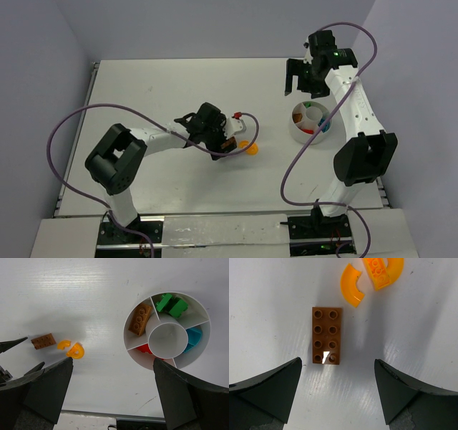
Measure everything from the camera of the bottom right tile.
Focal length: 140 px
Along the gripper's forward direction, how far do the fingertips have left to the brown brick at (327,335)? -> 2.5 cm
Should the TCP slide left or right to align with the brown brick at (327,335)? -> Left
